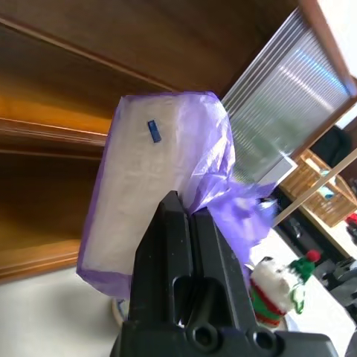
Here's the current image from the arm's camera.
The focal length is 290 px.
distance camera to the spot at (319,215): 129.4 centimeters
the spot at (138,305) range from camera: 6.4 centimeters
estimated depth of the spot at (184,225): 8.4 centimeters
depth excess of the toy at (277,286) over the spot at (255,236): 26.5 centimeters
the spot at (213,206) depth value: 11.2 centimeters
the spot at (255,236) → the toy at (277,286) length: 30.7 centimeters
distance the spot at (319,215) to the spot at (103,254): 133.7 centimeters
